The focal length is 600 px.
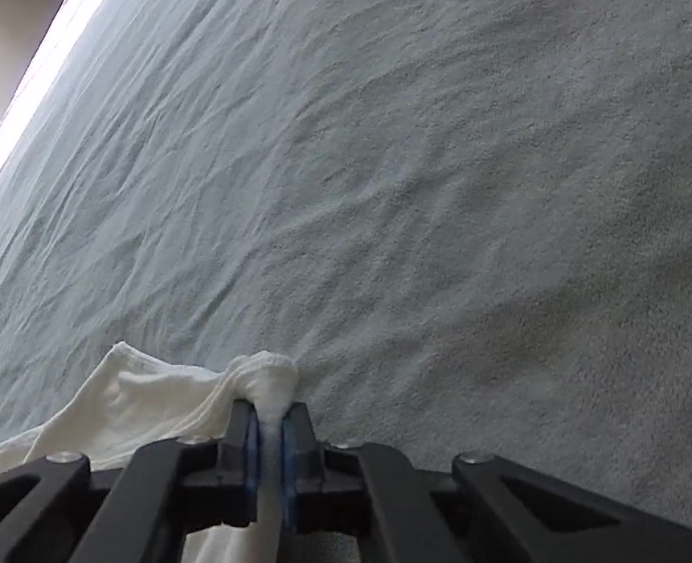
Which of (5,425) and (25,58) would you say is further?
(25,58)

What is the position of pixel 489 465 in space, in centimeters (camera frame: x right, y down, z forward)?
(2.3, 2.8, 8.8)

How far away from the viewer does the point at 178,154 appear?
342 millimetres

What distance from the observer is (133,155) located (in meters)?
0.404

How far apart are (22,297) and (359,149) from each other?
36.9cm

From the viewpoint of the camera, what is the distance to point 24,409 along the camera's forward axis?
34.3 centimetres

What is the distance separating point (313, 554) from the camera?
13.3 cm

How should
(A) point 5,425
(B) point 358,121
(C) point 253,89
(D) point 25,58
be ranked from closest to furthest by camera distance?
(B) point 358,121 < (C) point 253,89 < (A) point 5,425 < (D) point 25,58

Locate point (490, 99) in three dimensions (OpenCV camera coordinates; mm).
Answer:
(48, -58, 184)

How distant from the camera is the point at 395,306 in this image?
0.175m

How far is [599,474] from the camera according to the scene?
4.43 inches

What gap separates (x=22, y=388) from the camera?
359mm

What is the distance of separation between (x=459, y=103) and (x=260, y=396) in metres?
0.115

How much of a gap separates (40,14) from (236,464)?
2.496 meters

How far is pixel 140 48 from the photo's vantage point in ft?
1.786

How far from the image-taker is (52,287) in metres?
0.402

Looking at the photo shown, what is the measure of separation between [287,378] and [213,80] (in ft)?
0.831

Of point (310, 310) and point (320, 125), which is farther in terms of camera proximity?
point (320, 125)

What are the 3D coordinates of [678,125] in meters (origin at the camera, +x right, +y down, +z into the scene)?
(0.086, -0.038, 0.132)

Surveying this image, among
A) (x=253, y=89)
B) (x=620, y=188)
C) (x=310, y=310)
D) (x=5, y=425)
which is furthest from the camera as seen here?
(x=5, y=425)

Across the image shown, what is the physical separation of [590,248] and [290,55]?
0.211 m

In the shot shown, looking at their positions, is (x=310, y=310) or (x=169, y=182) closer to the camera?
(x=310, y=310)

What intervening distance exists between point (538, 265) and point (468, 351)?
0.028 meters
